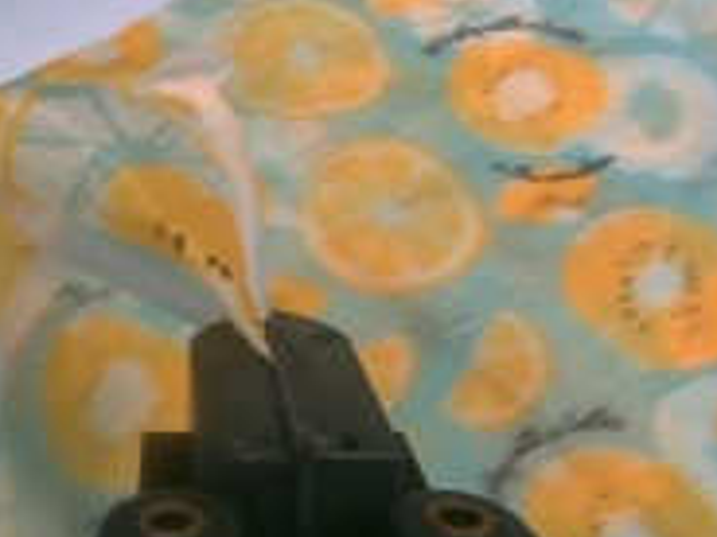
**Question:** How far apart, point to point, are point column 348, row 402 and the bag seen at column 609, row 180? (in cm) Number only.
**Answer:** 18.1

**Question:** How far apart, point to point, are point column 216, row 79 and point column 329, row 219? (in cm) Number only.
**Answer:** 6.0

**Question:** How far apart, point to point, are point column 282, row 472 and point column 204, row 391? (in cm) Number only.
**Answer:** 1.6

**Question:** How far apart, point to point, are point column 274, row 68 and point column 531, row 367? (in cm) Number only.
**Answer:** 11.8

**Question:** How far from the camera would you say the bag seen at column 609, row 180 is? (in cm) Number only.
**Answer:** 25.5

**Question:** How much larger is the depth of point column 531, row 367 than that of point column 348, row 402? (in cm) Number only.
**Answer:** 13.0

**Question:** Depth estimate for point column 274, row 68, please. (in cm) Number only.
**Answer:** 26.4

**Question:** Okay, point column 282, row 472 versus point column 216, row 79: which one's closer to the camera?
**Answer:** point column 282, row 472

